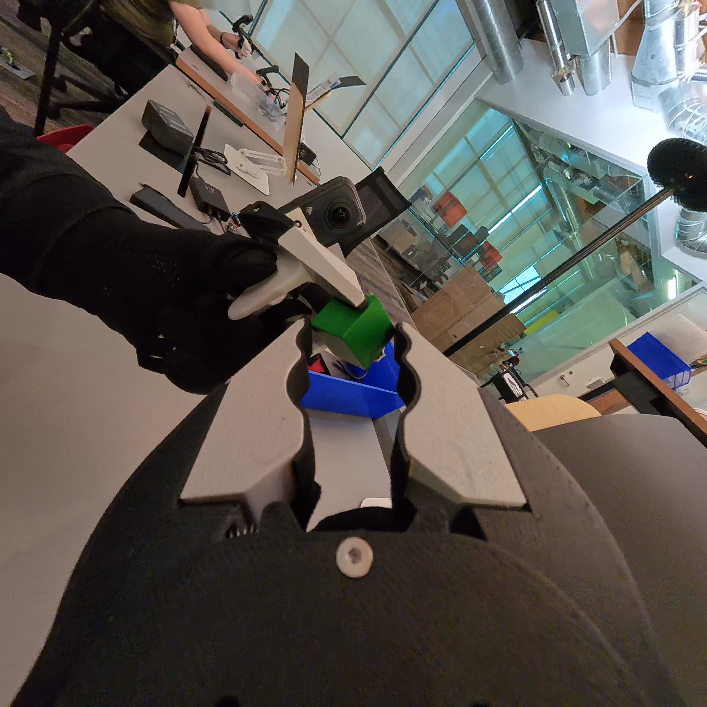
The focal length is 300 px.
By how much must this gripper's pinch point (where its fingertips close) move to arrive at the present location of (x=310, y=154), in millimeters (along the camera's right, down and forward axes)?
(-243, -1101, 1510)

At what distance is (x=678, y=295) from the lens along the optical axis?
3.078 m

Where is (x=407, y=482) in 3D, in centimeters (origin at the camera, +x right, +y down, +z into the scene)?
(1.3, 3.1, 7.2)

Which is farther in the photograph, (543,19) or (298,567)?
(543,19)

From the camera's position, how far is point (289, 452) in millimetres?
71

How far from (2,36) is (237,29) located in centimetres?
137.4

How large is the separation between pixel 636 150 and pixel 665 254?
1.353 metres

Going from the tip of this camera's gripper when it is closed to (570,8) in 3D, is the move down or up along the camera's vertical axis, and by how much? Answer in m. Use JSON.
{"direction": "up", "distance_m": 2.802}

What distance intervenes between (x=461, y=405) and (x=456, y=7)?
19.144 ft

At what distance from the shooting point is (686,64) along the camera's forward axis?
6.855ft

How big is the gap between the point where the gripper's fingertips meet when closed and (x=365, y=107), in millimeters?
5436

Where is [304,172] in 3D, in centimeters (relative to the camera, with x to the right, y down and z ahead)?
(-27.1, -100.0, 163.6)

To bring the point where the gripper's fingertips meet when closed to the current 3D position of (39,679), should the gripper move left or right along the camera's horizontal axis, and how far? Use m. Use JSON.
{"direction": "left", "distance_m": 0.043}

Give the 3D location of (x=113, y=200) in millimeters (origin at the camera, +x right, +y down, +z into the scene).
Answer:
(-175, -112, 217)

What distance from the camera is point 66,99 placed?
1.700 m

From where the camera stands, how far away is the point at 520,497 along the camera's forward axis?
63 mm

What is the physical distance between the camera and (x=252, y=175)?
1043 mm

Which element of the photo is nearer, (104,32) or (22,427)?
(22,427)

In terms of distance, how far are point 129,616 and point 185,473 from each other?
1.05 inches

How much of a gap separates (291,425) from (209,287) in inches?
5.16

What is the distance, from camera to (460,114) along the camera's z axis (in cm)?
428.2

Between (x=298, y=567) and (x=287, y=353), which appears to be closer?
(x=298, y=567)

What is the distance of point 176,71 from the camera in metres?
1.214

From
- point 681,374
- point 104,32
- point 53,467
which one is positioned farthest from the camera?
point 104,32

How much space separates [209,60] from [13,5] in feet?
5.671

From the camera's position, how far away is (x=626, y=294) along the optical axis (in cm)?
391.5

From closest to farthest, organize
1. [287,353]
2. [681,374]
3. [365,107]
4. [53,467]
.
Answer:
[287,353], [53,467], [681,374], [365,107]
